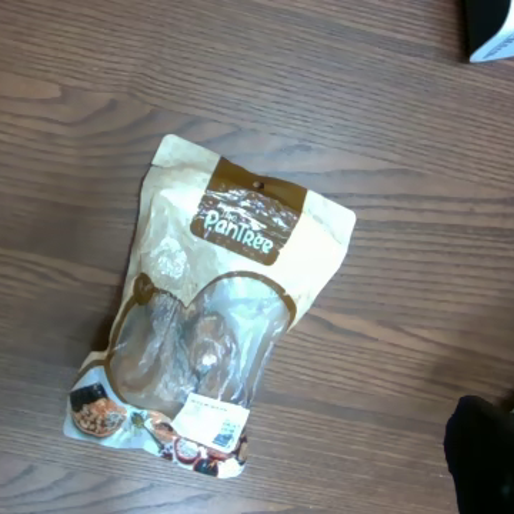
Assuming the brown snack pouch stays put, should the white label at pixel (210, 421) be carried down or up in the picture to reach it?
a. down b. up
b.
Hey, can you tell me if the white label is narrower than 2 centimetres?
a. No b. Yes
a.
